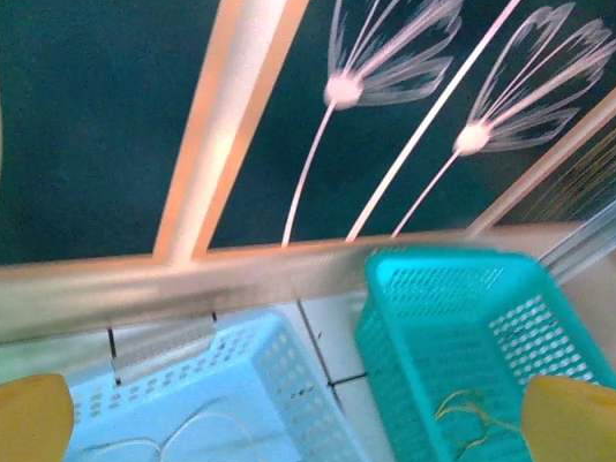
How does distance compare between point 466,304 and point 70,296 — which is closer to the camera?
point 70,296

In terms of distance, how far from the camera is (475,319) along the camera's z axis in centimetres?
59.5

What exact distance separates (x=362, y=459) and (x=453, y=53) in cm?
29.2

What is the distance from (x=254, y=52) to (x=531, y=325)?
477 mm

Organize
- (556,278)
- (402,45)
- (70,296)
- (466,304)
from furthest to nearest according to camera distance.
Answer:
(556,278)
(466,304)
(70,296)
(402,45)

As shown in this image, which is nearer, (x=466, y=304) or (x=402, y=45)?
(x=402, y=45)

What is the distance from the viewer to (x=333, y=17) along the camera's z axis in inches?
9.13

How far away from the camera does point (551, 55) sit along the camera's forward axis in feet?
1.058

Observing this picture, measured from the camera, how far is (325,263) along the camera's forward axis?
46.4 cm

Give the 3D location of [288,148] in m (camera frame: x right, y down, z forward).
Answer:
(-0.013, -0.055, 0.302)

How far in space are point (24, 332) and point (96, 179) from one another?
0.616 ft

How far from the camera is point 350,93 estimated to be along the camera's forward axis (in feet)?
0.923

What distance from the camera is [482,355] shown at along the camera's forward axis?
22.38 inches

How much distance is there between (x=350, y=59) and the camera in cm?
25.9

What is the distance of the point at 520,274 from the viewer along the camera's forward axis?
0.554 metres

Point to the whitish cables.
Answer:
(210, 459)

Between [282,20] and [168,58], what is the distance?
0.190ft

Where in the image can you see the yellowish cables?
(476,413)

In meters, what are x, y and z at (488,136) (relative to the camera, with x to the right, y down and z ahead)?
(0.148, -0.078, 0.381)
